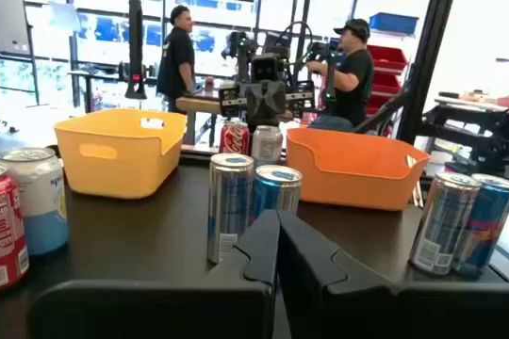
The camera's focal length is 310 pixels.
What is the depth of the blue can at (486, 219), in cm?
40.7
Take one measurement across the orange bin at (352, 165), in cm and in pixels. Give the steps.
Physical size ≈ 24.4 cm
Opposite edges: (287, 162), (419, 177)
Apparent size = sqrt((419 - 287)^2 + (177 - 162)^2) = 133 px
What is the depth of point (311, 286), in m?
0.07
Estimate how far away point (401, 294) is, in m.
0.04
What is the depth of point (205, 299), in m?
0.04
